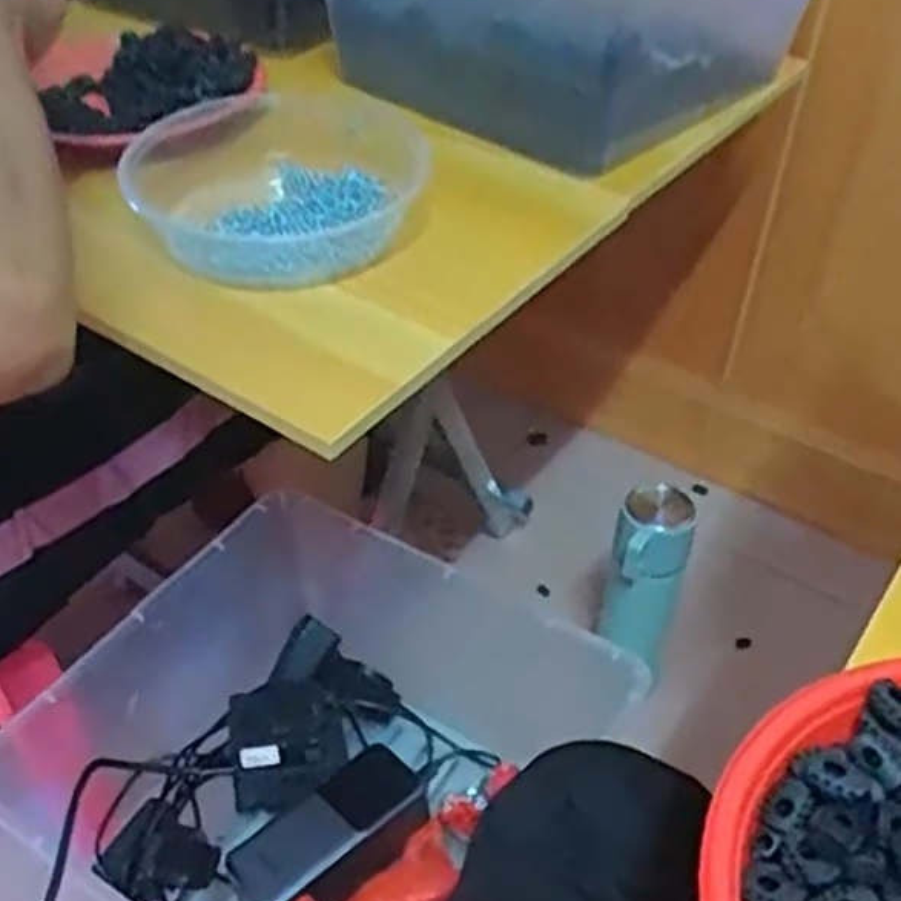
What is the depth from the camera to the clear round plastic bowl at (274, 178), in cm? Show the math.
Edges: (117, 182), (427, 182)
Real size across the line of sight ≈ 19.7 cm
Apparent size = 427 − 117 = 310 px
Focal length ≈ 1040 px
Distance = focal length × real size ÷ apparent size = 1040 × 19.7 ÷ 310 = 66.1 cm
